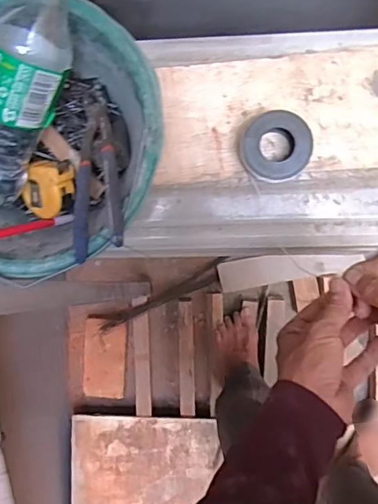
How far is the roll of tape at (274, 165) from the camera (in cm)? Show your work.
Opposite edges: (238, 145), (313, 145)
True span ≈ 9.4 cm
Span in the image = 313 - 238 = 75 px
Focal length ≈ 500 px
Distance from the camera = focal length · true span / span in the image = 500 · 9.4 / 75 = 62.7 cm
